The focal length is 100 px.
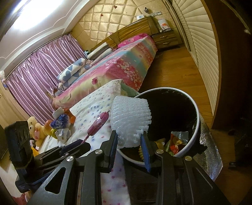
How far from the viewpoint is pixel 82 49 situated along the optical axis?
2755mm

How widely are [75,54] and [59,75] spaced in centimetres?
161.2

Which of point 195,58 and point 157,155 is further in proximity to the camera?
point 195,58

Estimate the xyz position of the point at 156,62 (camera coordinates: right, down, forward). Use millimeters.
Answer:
(489, -796, 1516)

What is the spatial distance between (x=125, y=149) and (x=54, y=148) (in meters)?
0.167

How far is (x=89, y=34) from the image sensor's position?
89.93 inches

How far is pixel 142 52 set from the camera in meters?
1.157

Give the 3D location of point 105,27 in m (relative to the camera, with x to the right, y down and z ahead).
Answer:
(-0.662, -2.316, 2.006)

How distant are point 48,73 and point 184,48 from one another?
11.096 feet

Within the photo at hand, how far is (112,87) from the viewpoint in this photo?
1.248ft

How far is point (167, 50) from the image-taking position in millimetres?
1754

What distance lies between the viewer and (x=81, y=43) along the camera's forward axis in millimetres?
2590

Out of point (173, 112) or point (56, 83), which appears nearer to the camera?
point (173, 112)

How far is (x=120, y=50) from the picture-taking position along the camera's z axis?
46.03 inches

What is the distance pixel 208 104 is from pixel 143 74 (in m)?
0.742

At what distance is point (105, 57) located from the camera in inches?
57.59

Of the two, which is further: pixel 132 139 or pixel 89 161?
pixel 132 139
